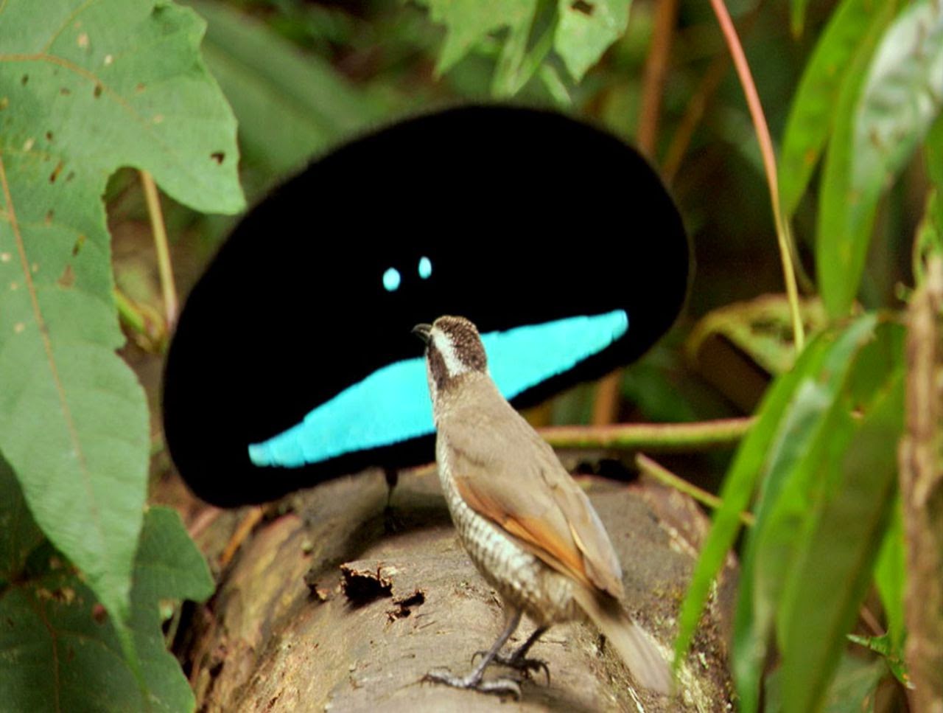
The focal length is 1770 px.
### i need the depth for the brown female bird
Measure in centimetres. Roughly is fine.
87 cm

